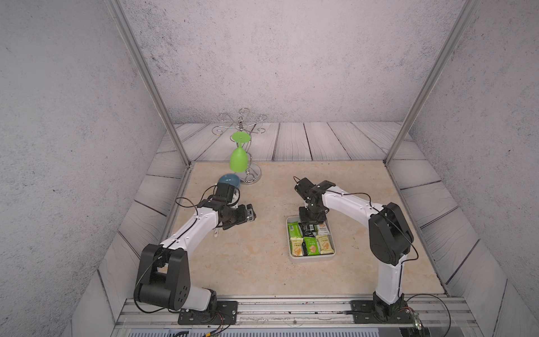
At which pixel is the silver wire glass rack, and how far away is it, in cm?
(252, 175), 122.1 cm
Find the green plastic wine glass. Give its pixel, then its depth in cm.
(238, 161), 90.9 cm
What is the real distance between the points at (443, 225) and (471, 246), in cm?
14.1
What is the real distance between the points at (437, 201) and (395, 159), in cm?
37.4
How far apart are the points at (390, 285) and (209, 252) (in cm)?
67.6
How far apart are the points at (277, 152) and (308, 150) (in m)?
0.18
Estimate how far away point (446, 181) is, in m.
0.85
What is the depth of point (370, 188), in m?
1.13
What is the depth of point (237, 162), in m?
0.91
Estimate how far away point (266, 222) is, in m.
0.98
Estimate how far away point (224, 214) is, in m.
0.66
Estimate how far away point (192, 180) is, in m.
1.18
